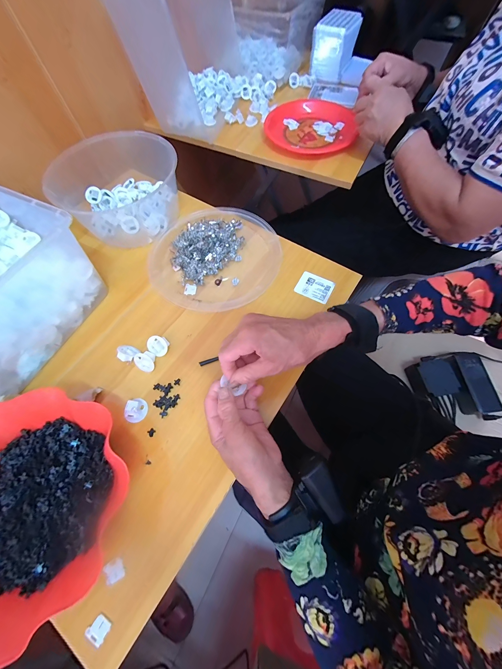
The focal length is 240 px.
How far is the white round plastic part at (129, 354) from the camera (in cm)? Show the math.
Endpoints: (116, 351), (140, 351)
Physical size ~ 3.8 cm
Size in the image = 140 - 116 = 24 px
Depth = focal length * physical size / size in the image = 240 * 3.8 / 24 = 38.0 cm
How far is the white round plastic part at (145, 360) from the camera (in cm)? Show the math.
Endpoints: (133, 359), (155, 359)
Physical size ~ 3.3 cm
Size in the image = 155 - 133 = 22 px
Depth = focal length * physical size / size in the image = 240 * 3.3 / 22 = 36.0 cm
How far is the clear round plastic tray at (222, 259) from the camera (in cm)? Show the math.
Endpoints: (148, 259), (282, 259)
Physical size ~ 25.3 cm
Size in the image = 282 - 148 = 134 px
Depth = focal length * physical size / size in the image = 240 * 25.3 / 134 = 45.3 cm
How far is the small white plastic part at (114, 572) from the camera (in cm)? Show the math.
Endpoints: (110, 561), (118, 582)
Physical size ~ 2.5 cm
Size in the image = sqrt((118 - 110)**2 + (582 - 561)**2) = 22 px
Depth = focal length * physical size / size in the image = 240 * 2.5 / 22 = 27.3 cm
